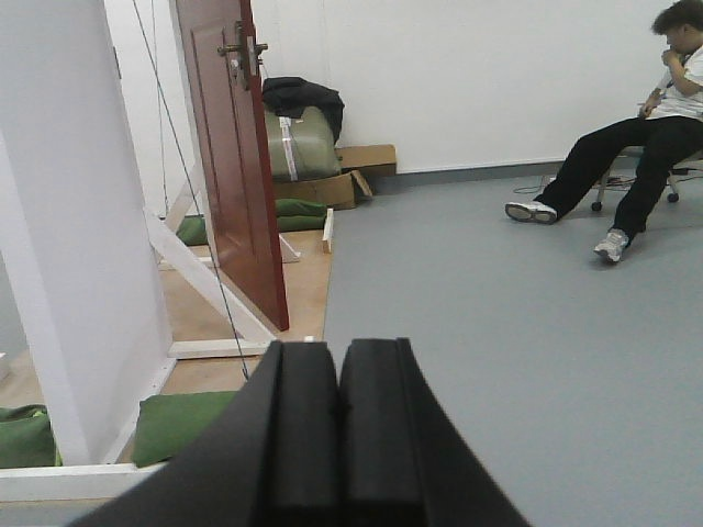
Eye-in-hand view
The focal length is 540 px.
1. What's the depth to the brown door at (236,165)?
222.7 cm
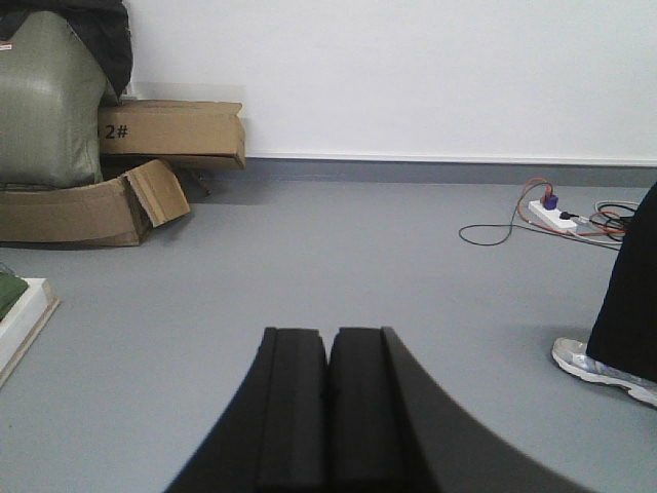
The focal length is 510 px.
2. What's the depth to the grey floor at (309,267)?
173.2 cm
